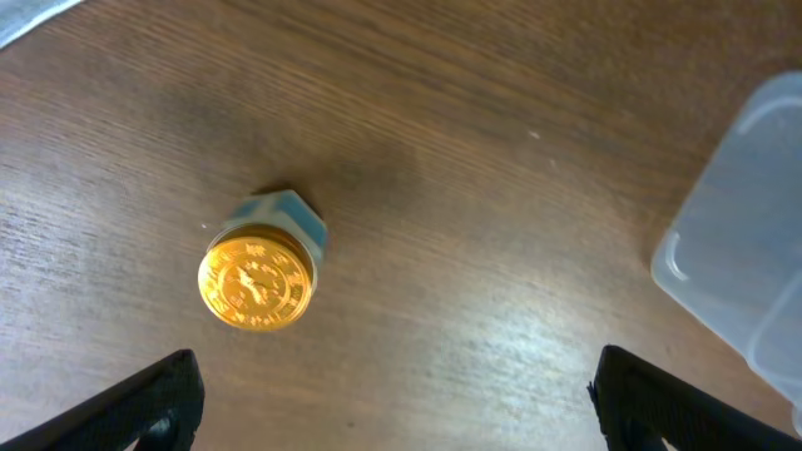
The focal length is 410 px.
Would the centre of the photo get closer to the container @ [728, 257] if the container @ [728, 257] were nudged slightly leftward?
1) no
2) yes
2
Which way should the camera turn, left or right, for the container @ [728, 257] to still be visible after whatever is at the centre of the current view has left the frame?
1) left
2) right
2
